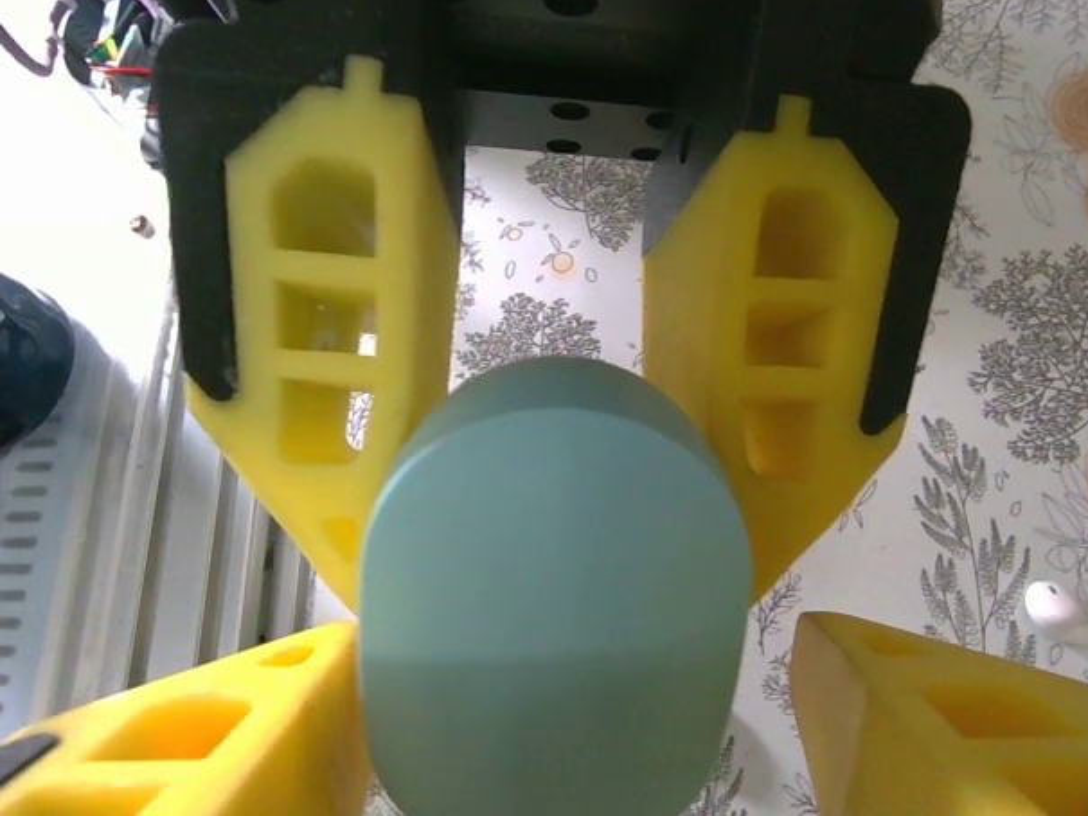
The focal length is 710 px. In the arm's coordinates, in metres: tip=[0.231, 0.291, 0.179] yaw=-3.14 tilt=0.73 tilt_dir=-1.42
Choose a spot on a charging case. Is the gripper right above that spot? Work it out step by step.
Charging case: at (549, 655)
Where the gripper would land: (589, 651)
Error right in the picture ≈ 0.000 m
Error up in the picture ≈ 0.002 m
Picture right, in the arm's axes = (cos(yaw), sin(yaw)) = (cos(-3.14), sin(-3.14)) = (-1.000, -0.002)
Picture up, in the arm's axes = (-sin(yaw), cos(yaw)) = (0.002, -1.000)
Move = error right · picture right + error up · picture up = 0.000 · (-1.000, -0.002) + 0.002 · (0.002, -1.000) = (0.000, -0.002) m
Target = tip + move = (0.231, 0.291) + (0.000, -0.002) = (0.231, 0.289) m
Distance to move = √(0.000² + (-0.002)²) = 0.002 m
Lined up (within 0.02 m)? 0.002 < 0.02, so yes
